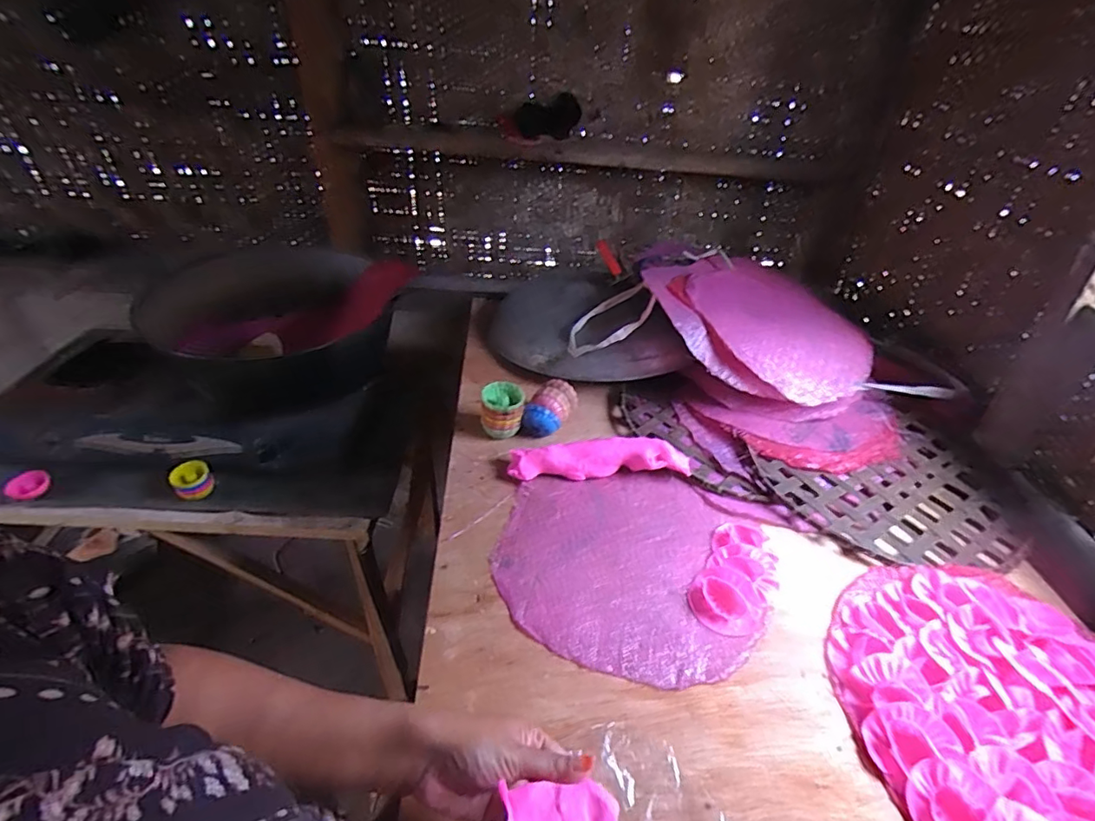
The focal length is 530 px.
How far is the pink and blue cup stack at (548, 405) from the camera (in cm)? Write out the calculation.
Opposite edges: (569, 383), (525, 436)
Actual size ≈ 10.6 cm
Size in pixels = √((569 − 525)² + (436 − 383)²) = 69 px
Distance from the camera = focal length × actual size / size in pixels = 530 × 10.6 / 69 = 81.4 cm
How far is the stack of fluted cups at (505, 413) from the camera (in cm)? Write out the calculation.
Opposite edges: (502, 380), (502, 440)
Actual size ≈ 8.9 cm
Size in pixels = 440 − 380 = 60 px
Distance from the camera = focal length × actual size / size in pixels = 530 × 8.9 / 60 = 78.6 cm
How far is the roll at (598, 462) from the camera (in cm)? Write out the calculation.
Opposite edges: (508, 463), (687, 456)
Actual size ≈ 24.9 cm
Size in pixels = √((687 − 508)² + (463 − 456)²) = 179 px
Distance from the camera = focal length × actual size / size in pixels = 530 × 24.9 / 179 = 73.7 cm
